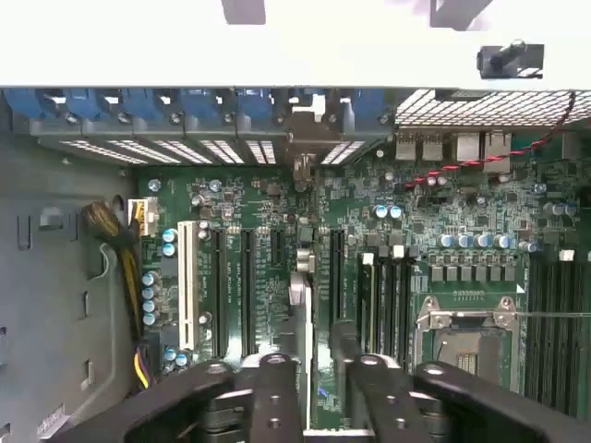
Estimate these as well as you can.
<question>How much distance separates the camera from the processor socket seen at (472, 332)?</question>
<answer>10.1 inches.</answer>
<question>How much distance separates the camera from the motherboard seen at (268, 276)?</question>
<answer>9.9 inches.</answer>
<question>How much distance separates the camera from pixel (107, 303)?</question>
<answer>8.6 inches.</answer>
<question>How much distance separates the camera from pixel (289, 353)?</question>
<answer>4.8 inches.</answer>
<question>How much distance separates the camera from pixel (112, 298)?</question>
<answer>8.8 inches.</answer>
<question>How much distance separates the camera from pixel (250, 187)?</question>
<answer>9.8 inches.</answer>
